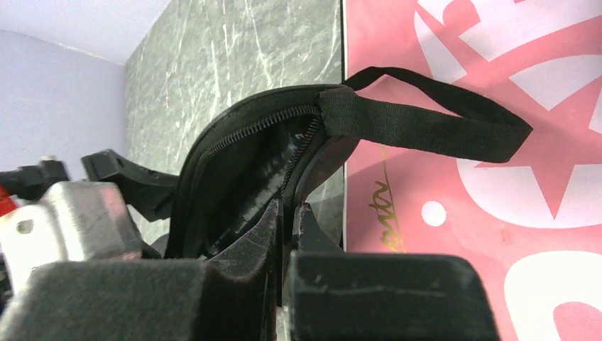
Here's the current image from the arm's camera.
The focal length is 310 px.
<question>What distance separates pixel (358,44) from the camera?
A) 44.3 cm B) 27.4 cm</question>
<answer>B)</answer>
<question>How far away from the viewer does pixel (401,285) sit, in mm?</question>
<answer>31 mm</answer>
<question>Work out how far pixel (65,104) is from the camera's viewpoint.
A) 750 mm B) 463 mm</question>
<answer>A)</answer>
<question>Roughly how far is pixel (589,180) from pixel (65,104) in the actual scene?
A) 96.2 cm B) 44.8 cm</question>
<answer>A)</answer>
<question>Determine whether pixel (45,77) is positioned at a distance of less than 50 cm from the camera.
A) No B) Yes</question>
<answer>A)</answer>
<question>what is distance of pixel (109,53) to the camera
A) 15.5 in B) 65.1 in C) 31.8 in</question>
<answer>C)</answer>
